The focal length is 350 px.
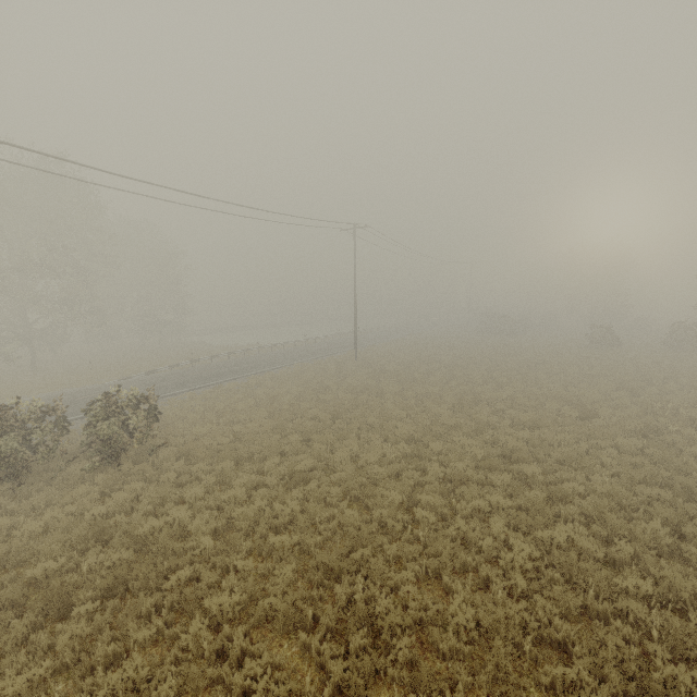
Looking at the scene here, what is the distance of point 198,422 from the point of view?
16.7 meters

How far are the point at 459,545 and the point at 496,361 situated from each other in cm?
2388

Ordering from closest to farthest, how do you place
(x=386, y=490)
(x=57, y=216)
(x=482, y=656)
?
1. (x=482, y=656)
2. (x=386, y=490)
3. (x=57, y=216)

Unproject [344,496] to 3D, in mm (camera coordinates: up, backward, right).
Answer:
(-4231, -9992, -109)

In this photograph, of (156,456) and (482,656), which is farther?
(156,456)

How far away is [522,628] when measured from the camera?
6266 millimetres

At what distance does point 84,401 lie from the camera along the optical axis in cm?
2048

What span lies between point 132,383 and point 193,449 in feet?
49.1

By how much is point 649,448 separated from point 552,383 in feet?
34.3

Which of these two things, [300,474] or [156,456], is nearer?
[300,474]

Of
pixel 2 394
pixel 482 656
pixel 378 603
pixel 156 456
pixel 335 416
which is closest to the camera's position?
pixel 482 656

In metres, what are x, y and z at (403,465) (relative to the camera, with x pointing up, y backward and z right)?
(-3.93, -11.69, 1.84)

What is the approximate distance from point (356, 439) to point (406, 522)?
504 centimetres

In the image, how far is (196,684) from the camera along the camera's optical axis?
534cm

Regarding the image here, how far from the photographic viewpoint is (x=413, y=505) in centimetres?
990

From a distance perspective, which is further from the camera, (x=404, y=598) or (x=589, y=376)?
(x=589, y=376)

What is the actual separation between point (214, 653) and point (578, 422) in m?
15.7

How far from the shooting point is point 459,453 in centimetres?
1257

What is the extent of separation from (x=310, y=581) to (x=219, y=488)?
515cm
